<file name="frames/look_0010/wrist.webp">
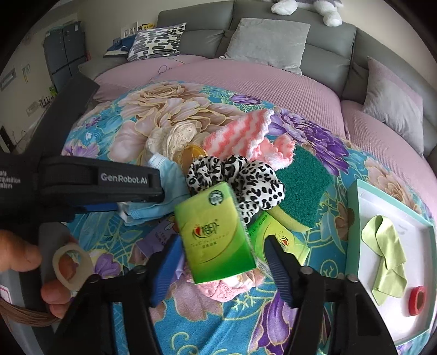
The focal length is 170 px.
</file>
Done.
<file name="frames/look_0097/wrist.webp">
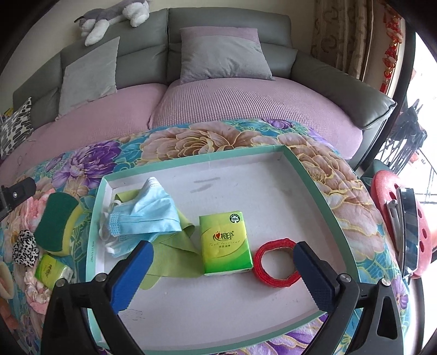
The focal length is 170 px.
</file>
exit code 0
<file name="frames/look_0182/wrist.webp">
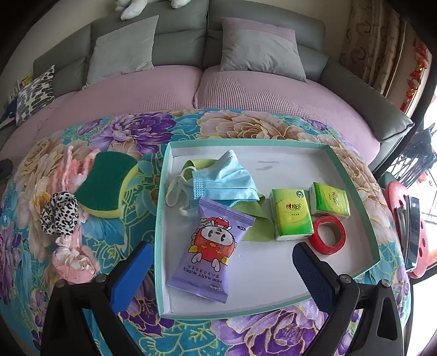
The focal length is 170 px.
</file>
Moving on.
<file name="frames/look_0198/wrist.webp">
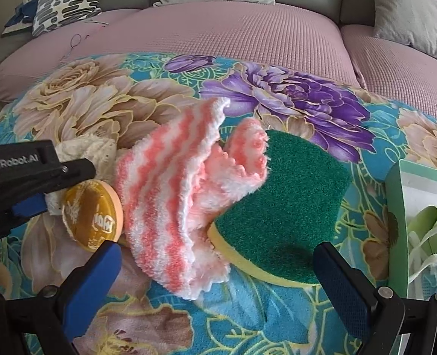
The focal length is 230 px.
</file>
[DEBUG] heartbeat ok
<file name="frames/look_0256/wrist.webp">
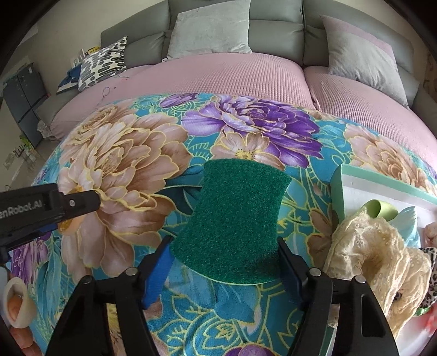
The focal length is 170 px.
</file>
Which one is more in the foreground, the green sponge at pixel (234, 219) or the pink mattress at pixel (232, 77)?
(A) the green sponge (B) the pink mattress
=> A
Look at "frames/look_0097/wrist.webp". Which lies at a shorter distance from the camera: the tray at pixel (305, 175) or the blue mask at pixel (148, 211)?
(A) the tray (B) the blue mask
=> B
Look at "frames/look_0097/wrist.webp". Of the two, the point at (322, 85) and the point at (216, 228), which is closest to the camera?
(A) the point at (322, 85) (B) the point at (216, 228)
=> B
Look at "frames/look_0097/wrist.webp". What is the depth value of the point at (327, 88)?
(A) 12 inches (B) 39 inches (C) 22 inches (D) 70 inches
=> C
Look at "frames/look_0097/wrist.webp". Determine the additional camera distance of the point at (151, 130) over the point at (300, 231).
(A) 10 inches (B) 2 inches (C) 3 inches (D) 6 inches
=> D
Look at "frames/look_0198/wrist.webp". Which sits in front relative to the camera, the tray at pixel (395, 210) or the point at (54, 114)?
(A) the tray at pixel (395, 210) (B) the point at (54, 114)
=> A
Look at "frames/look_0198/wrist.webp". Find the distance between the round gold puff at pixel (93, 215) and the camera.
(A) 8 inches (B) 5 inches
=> B
